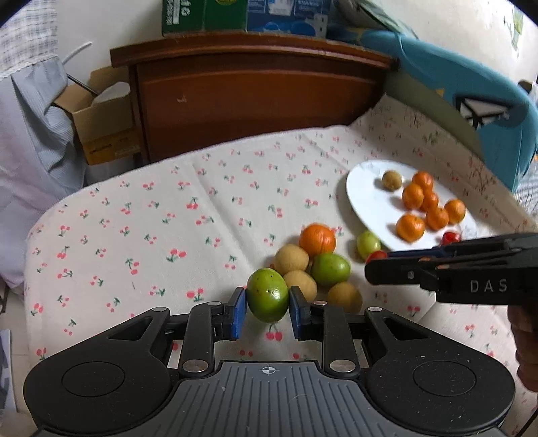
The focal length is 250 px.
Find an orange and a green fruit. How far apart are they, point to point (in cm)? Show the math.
Orange: pixel (410, 226), depth ≈ 23.5 cm
Green fruit: pixel (268, 298), depth ≈ 14.1 cm
Difference in the image plane ≈ 15.4 cm
Depth difference = 23.5 - 14.1 = 9.4 cm
Distance = √(difference in the image plane² + depth difference²) = √(15.4² + 9.4²) = 18.0 cm
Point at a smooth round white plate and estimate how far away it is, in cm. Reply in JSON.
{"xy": [378, 207], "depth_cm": 28.4}
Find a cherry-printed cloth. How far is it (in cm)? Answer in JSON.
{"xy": [174, 232], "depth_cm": 23.1}
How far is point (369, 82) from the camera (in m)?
0.397
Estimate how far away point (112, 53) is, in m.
0.214
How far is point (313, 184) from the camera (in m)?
0.307
